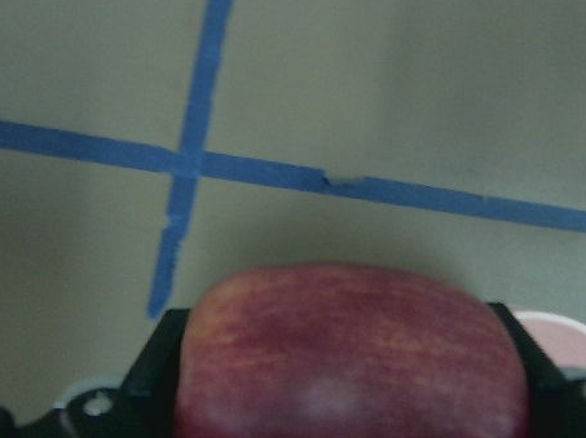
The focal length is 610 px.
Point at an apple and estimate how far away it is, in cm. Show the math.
Pixel: (339, 381)
Endpoints: (179, 382), (525, 382)
Size in pixels = 525 - 179 = 346 px
Physical size ≈ 6.4 cm
Depth = focal length · physical size / size in pixels = 610 · 6.4 / 346 = 11.3 cm
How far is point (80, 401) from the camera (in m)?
0.104
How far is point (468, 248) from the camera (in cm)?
26.0
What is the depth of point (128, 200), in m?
0.227
